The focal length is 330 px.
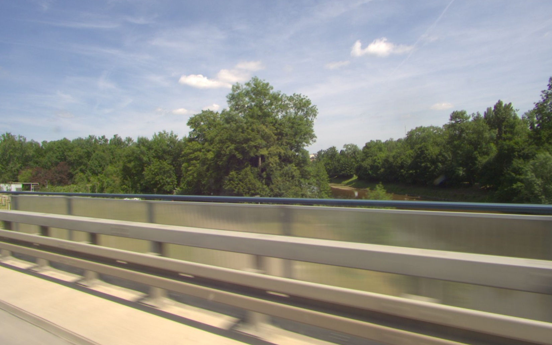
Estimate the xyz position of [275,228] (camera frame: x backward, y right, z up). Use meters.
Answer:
(-3.85, -0.02, -0.63)

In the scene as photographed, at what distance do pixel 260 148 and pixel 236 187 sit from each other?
8513mm

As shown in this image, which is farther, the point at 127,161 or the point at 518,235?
the point at 127,161

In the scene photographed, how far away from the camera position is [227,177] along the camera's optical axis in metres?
44.3

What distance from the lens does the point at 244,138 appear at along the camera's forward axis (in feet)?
145

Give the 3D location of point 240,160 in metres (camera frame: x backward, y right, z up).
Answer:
(-45.94, -5.09, 1.57)

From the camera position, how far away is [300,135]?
52.4 meters

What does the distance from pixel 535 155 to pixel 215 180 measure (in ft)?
238

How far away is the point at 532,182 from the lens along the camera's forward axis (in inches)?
2609

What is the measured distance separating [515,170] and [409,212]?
8913cm

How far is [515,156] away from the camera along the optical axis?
258ft

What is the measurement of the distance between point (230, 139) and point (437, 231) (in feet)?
141

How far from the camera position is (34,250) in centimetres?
439

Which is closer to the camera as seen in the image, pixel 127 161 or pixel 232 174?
pixel 232 174

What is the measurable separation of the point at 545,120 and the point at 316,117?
53.4m

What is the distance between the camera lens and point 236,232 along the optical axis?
165 inches

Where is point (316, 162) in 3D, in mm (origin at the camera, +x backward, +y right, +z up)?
(-65566, 7972, 1944)

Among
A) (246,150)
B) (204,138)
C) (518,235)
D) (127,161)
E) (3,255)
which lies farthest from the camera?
(127,161)

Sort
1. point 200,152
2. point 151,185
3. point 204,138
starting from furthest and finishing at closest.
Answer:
point 151,185 → point 200,152 → point 204,138

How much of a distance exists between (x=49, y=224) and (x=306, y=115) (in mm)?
73772

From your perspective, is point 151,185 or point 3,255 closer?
point 3,255

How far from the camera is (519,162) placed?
74.6 metres

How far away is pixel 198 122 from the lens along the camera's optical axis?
190ft
